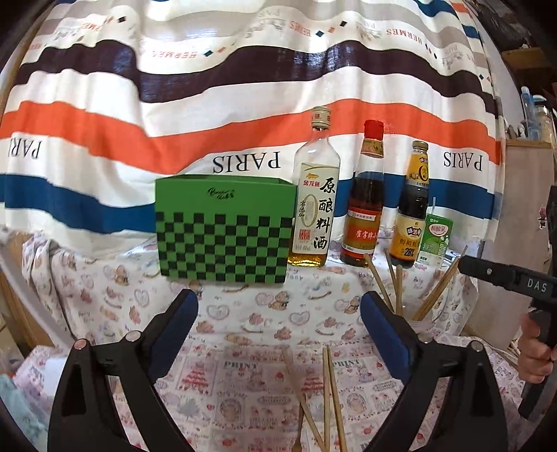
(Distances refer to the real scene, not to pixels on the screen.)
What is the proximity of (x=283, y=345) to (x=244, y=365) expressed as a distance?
83mm

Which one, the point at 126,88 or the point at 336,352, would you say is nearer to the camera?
the point at 126,88

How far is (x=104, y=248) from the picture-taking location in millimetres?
272

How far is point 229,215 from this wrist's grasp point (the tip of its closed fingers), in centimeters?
14.0

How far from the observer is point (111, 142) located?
0.736 ft

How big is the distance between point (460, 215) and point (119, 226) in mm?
659

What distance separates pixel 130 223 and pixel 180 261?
134mm

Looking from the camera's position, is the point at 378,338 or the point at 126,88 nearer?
the point at 378,338

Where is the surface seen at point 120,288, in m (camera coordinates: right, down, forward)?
(-0.260, 0.093, 0.277)

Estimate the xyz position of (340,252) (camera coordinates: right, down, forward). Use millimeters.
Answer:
(116, 38, 376)

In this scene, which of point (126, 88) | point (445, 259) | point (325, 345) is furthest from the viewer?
point (445, 259)

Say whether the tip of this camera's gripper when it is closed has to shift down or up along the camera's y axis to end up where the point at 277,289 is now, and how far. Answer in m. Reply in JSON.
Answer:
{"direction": "down", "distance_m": 0.051}

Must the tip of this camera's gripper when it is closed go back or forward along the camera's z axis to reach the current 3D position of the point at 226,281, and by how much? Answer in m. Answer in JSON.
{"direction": "forward", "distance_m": 0.144}

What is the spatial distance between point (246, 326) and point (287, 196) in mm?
218

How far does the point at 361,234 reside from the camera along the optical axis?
339mm

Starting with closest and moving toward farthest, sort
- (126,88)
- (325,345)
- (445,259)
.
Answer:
(126,88) < (325,345) < (445,259)

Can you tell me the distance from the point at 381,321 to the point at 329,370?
272mm

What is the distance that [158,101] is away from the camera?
10.15 inches

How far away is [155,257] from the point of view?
0.966 feet

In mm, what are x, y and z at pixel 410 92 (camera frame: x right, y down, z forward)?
(253, -265, 281)

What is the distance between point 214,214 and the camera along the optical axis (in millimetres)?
244

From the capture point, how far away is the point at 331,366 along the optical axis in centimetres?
28.9

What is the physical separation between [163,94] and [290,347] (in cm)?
48.3

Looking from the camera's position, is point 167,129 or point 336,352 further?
point 336,352

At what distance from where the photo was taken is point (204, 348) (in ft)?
1.02

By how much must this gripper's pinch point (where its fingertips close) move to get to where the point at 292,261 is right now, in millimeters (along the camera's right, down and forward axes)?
(24, 13, 209)

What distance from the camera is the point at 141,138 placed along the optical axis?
0.828 ft
